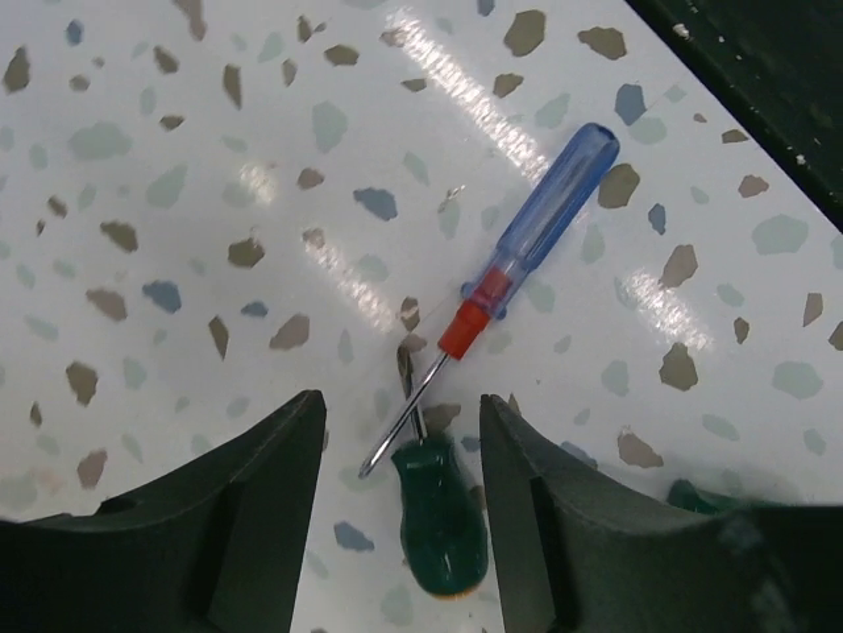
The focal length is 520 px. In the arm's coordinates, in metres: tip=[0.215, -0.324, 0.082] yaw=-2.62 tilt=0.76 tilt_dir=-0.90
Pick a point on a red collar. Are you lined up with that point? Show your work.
Red collar: pixel (465, 329)
Where the gripper would land if lowered vertically: (430, 365)
Offset right in the image ≈ 0.015 m
Offset up in the image ≈ 0.017 m
Image right, in the arm's axes = (cos(yaw), sin(yaw)) = (cos(-2.62), sin(-2.62)) = (-0.867, -0.498)
Image up, in the arm's axes = (-sin(yaw), cos(yaw)) = (0.498, -0.867)
Move = offset right × image right + offset up × image up = 0.015 × (-0.867, -0.498) + 0.017 × (0.498, -0.867) = (-0.005, -0.022) m
Goal = tip + move = (0.215, -0.324) + (-0.005, -0.022) = (0.210, -0.346) m
Length of the move = √((-0.005)² + (-0.022)²) = 0.023 m
Lined up (within 0.02 m)? 0.023 ≥ 0.02, so no
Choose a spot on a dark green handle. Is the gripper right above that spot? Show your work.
Dark green handle: pixel (441, 521)
Where the gripper would land if lowered vertically: (430, 365)
Offset right in the image ≈ 0.008 m
Offset up in the image ≈ -0.055 m
Image right, in the arm's axes = (cos(yaw), sin(yaw)) = (cos(-2.62), sin(-2.62)) = (-0.867, -0.498)
Image up, in the arm's axes = (-sin(yaw), cos(yaw)) = (0.498, -0.867)
Move = offset right × image right + offset up × image up = 0.008 × (-0.867, -0.498) + (-0.055) × (0.498, -0.867) = (-0.034, 0.044) m
Goal = tip + move = (0.215, -0.324) + (-0.034, 0.044) = (0.181, -0.280) m
Length of the move = √((-0.034)² + 0.044²) = 0.056 m
Lined up (within 0.02 m)? 0.056 ≥ 0.02, so no
